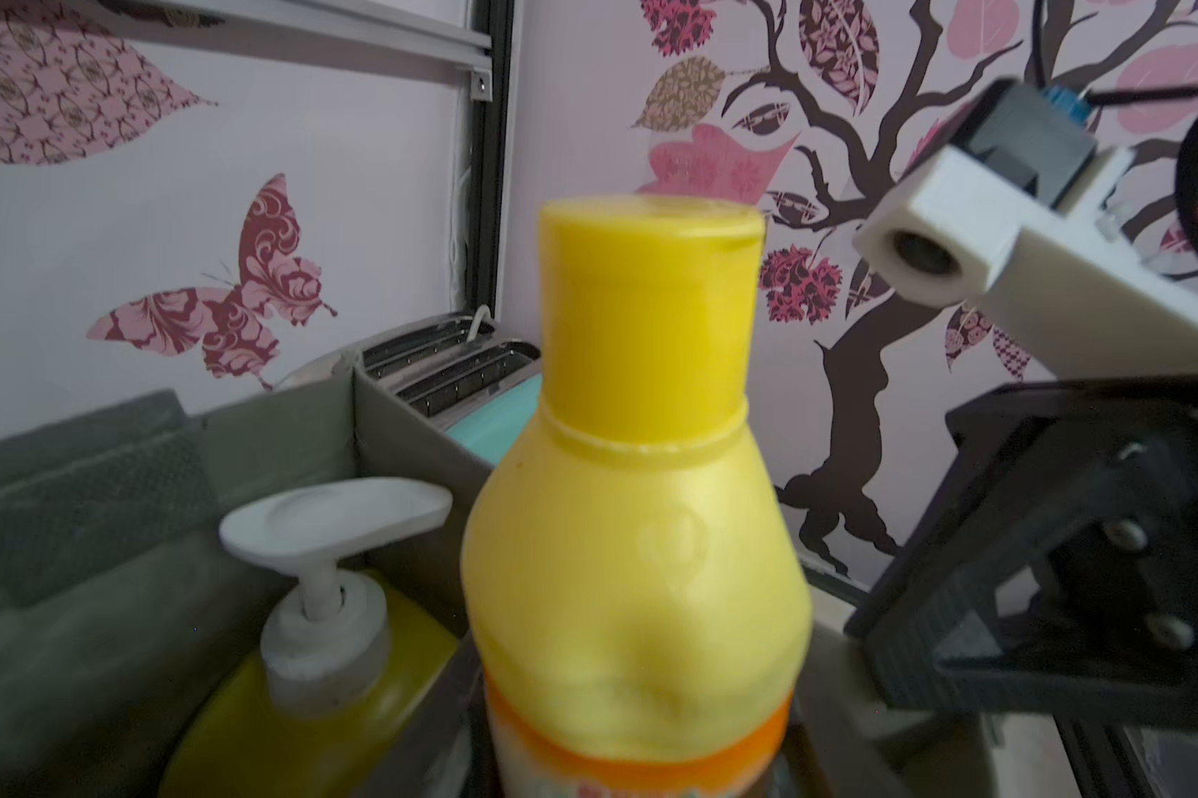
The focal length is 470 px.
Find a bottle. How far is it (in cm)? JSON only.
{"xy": [640, 608], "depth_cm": 5.6}
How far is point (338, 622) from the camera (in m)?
0.160
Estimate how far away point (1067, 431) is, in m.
0.119
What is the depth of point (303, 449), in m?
0.167
